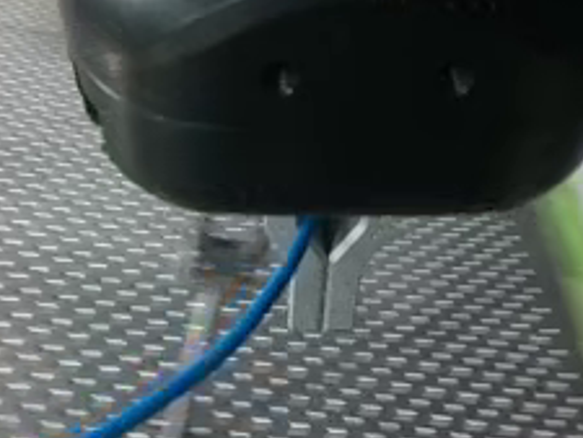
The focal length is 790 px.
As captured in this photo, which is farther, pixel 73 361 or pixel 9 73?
pixel 9 73

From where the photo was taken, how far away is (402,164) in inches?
3.44

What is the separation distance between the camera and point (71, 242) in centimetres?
46.9

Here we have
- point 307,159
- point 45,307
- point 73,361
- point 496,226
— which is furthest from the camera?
point 496,226

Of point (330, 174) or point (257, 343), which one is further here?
point (257, 343)

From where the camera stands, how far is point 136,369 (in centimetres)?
39.8

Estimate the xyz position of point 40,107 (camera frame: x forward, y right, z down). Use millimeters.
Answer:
(586, -187, -83)

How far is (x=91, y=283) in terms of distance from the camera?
1.453ft

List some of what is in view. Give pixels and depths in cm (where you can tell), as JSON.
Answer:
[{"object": "thin post", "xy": [203, 325], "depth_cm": 31.7}, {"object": "blue cable", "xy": [136, 408]}]

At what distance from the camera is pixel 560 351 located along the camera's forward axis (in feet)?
1.624

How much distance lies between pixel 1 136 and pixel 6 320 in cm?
18.5

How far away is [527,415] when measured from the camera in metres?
0.440

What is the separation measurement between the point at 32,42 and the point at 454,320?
1.389 ft

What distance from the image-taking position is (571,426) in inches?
17.37

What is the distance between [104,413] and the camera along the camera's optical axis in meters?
0.371

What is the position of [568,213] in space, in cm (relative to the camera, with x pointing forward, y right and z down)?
(64.3, 22.2, -0.4)

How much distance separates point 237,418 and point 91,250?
5.78 inches

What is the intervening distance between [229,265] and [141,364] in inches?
5.25
